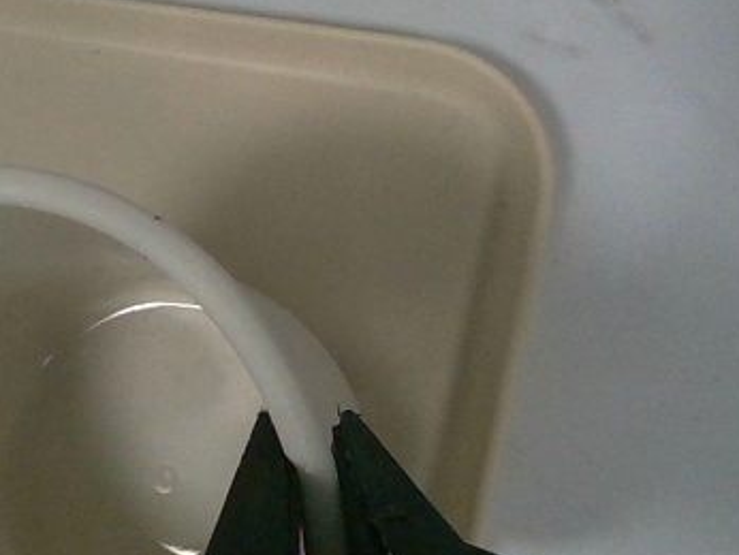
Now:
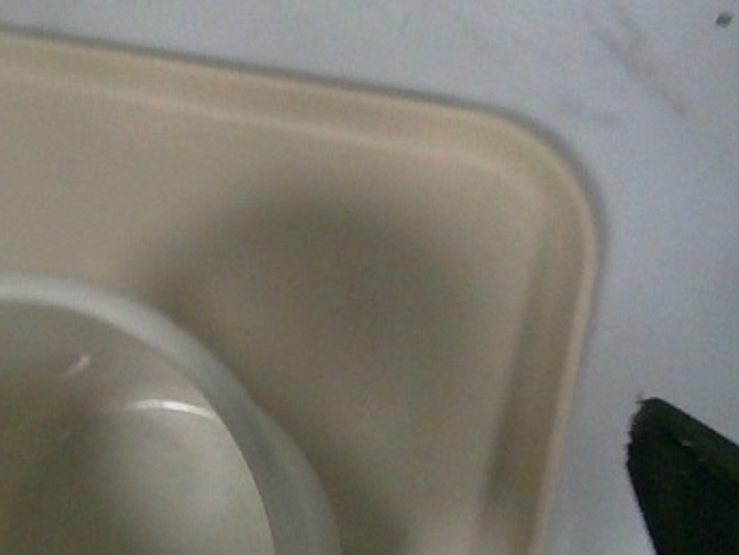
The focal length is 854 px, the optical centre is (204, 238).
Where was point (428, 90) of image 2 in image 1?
[387, 25]
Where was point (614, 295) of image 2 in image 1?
[575, 226]
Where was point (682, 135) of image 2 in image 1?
[646, 62]
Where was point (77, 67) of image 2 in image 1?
[35, 12]
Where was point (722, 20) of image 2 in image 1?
out of view
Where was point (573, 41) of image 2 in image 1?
out of view
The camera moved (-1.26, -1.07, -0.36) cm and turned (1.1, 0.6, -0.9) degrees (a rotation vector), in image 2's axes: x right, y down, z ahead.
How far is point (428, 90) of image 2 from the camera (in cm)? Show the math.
In image 1: (387, 25)
Lens distortion: small
Corrected for the turn = (387, 25) rotated by (-1.1, -0.6, 0.9) degrees = (380, 46)
Disparity in x = 380 - 428 = -48 px
Pixels from centre = 380 - 204 = 176 px
Depth = (focal length * move right - pixels from centre * move ahead) / disparity = (854 * (-1.26) - 176 * (-0.36)) / (-48) = (-1076.04 - (-63.36)) / (-48) = -1012.68 / (-48) = 21.1 cm
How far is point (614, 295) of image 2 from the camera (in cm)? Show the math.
In image 1: (575, 226)
Lens distortion: small
Corrected for the turn = (575, 226) rotated by (-1.1, -0.6, 0.9) degrees = (564, 248)
Disparity in x = 564 - 614 = -50 px
Pixels from centre = 564 - 204 = 360 px
Depth = (focal length * move right - pixels from centre * move ahead) / disparity = (854 * (-1.26) - 360 * (-0.36)) / (-50) = (-1076.04 - (-129.6)) / (-50) = -946.44 / (-50) = 18.9 cm
